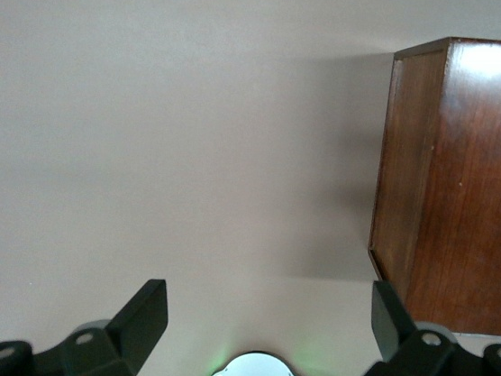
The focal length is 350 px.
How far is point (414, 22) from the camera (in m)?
0.54
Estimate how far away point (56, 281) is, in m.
0.66
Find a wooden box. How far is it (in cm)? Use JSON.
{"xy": [473, 233], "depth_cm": 39.5}
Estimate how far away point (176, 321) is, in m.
0.68
